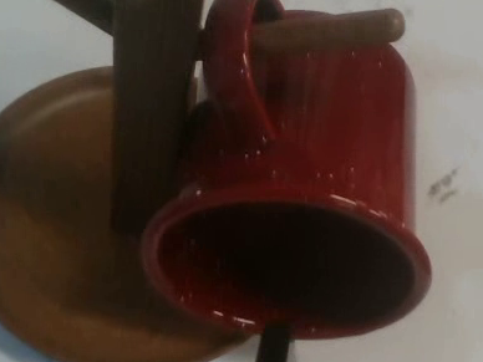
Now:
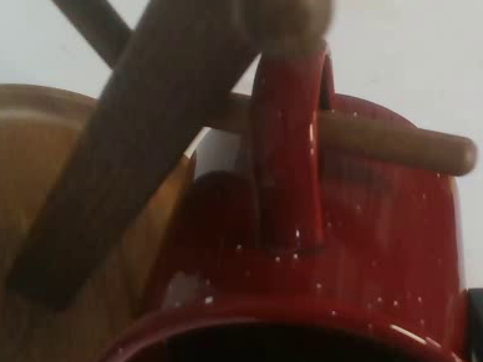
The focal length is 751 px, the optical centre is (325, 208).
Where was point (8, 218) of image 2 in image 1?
[100, 178]
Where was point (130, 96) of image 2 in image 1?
[129, 54]
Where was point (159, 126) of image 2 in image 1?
[159, 70]
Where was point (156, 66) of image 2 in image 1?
[136, 26]
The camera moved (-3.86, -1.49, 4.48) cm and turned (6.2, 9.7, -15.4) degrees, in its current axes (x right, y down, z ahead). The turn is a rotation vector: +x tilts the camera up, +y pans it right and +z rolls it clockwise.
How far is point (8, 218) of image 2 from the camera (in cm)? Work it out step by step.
Same point in image 1: (100, 178)
Lens distortion: small
Without the rotation = (100, 178) rotated by (-6.2, -9.7, 15.4) degrees = (-39, 179)
Shift in x = -39 − 8 = -47 px
Pixels from centre = -39 − 325 = -364 px
Depth = (focal length × move right − pixels from centre × move ahead) / shift = (751 × (-3.86) − (-364) × 4.48) / (-47) = (-2898.86 − (-1630.72)) / (-47) = -1268.14 / (-47) = 27.0 cm
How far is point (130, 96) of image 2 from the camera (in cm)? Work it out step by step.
Same point in image 1: (129, 54)
Lens distortion: small
Without the rotation = (129, 54) rotated by (-6.2, -9.7, 15.4) degrees = (33, 65)
Shift in x = 33 − 130 = -97 px
Pixels from centre = 33 − 325 = -292 px
Depth = (focal length × move right − pixels from centre × move ahead) / shift = (751 × (-3.86) − (-292) × 4.48) / (-97) = (-2898.86 − (-1308.16)) / (-97) = -1590.7 / (-97) = 16.4 cm
